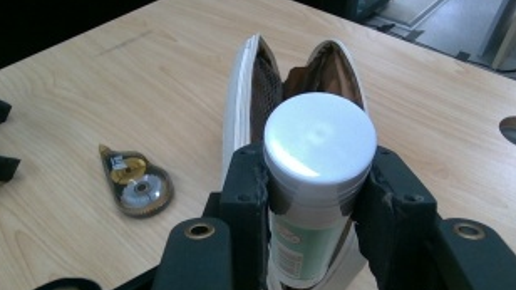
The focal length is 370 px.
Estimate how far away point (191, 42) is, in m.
0.498
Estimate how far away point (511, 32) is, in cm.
144.6
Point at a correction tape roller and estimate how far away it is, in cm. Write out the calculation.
Pixel: (138, 180)
Edge pixels: (111, 186), (157, 167)
Size in pixels = sqrt((157 - 111)**2 + (186 - 167)**2) = 50 px
True size ~ 4.2 cm
Depth = focal length * true size / size in pixels = 370 * 4.2 / 50 = 31.1 cm
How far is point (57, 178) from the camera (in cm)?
34.0
